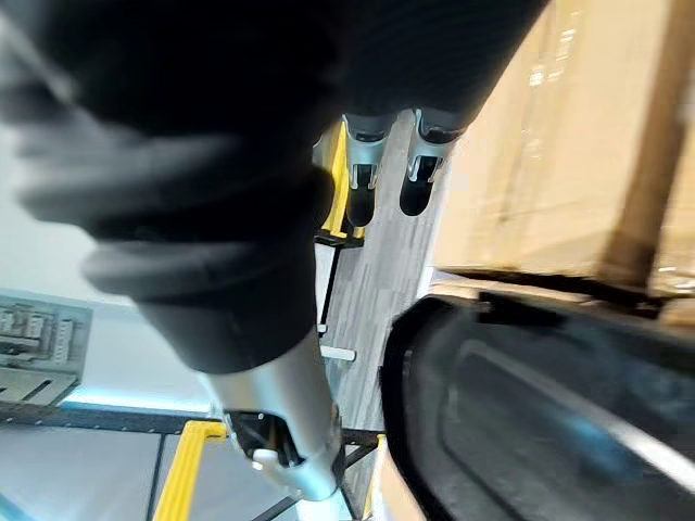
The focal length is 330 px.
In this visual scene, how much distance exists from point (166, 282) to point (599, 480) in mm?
219

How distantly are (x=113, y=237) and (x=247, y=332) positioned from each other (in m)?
0.031

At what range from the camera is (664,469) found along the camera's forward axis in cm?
14.1

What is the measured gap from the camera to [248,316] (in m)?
0.071

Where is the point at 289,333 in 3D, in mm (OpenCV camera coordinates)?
(-12, 15, 80)

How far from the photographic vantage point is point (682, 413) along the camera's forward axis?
13.9 centimetres

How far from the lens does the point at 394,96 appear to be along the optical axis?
0.231 feet

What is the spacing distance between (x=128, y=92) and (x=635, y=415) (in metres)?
0.221

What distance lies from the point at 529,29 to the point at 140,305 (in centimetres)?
9.8

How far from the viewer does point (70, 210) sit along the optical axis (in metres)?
0.050

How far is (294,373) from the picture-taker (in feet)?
0.293

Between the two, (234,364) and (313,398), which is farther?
(313,398)

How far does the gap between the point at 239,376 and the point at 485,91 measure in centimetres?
9.2

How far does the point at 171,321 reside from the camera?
0.225 feet

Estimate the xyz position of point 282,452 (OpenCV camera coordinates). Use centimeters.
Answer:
(-1.7, 5.5, 10.0)

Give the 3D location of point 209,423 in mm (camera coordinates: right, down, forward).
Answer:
(-310, 366, 793)

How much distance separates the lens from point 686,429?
5.39 inches

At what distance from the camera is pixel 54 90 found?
0.039 m

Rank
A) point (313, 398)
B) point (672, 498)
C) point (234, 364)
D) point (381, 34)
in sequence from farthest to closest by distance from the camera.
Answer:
point (672, 498) → point (313, 398) → point (234, 364) → point (381, 34)

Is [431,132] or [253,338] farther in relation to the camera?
[431,132]

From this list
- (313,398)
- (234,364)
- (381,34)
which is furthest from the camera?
(313,398)

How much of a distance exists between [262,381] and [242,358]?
0.035 ft

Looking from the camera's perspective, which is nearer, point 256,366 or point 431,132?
point 256,366
